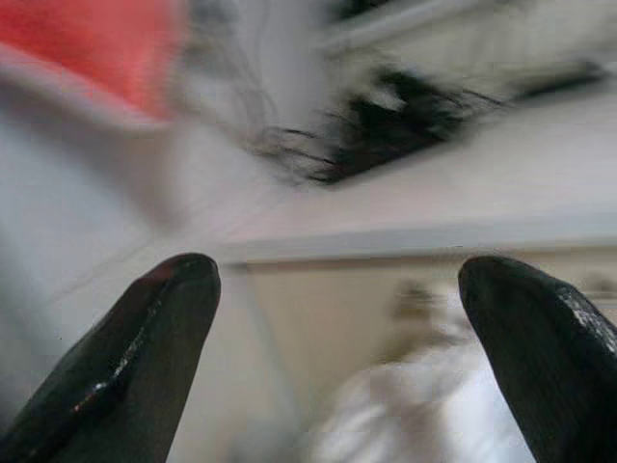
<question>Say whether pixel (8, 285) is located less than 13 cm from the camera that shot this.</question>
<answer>no</answer>
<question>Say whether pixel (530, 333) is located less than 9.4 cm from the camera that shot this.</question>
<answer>yes</answer>
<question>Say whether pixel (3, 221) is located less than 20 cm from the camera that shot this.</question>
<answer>no</answer>
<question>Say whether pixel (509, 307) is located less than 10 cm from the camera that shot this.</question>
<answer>yes</answer>
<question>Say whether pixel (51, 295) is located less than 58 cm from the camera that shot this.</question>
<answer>yes</answer>
